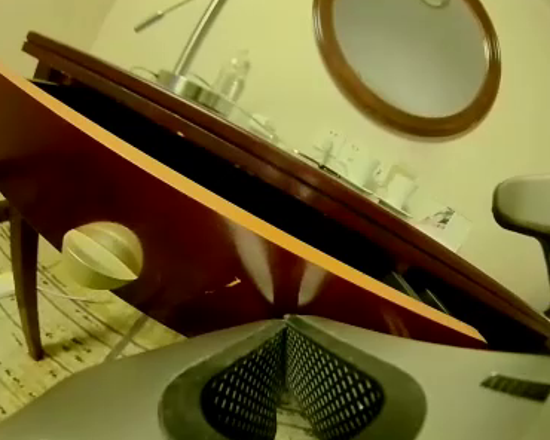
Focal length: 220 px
How far is the spot at (116,101) from where the picture was taken?
A. 3.5 inches
B. 6.4 inches
C. 1.9 inches
D. 11.9 inches
B.
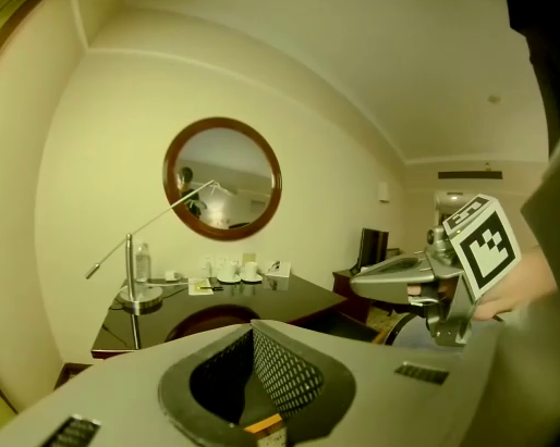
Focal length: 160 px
How far is the spot at (288,247) from where the picture was taken?
A. 99.1 inches
B. 51.4 inches
B.
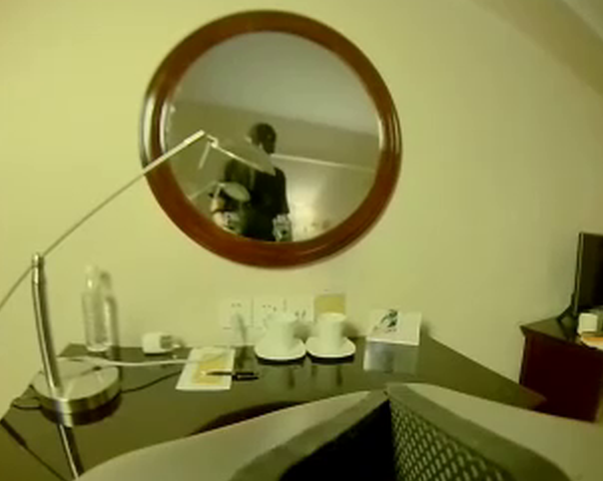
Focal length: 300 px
How far is the spot at (154,190) from where the picture was taken?
A. 32.4 inches
B. 69.5 inches
C. 149.1 inches
D. 15.1 inches
A.
